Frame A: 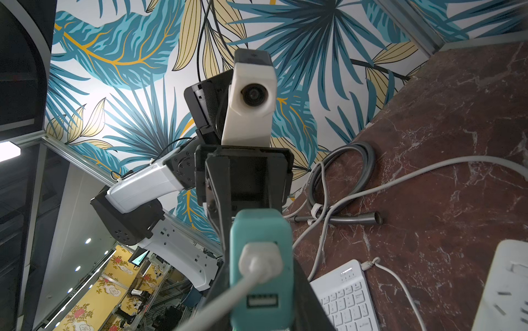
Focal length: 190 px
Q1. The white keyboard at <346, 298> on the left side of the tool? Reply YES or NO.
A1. NO.

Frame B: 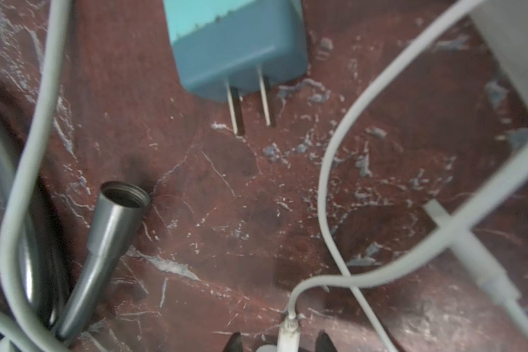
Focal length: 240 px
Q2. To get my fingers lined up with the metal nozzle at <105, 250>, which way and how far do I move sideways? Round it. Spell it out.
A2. Three inches left.

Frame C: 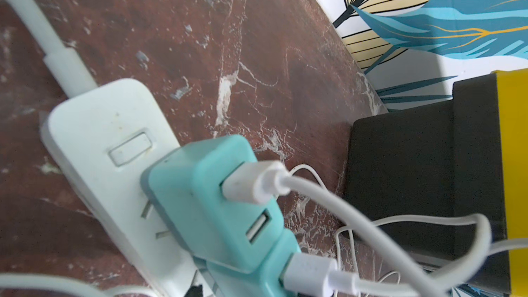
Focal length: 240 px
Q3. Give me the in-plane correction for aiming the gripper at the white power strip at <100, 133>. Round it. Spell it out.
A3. Two inches left and two inches up.

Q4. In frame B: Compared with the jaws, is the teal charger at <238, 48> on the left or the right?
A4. Left.

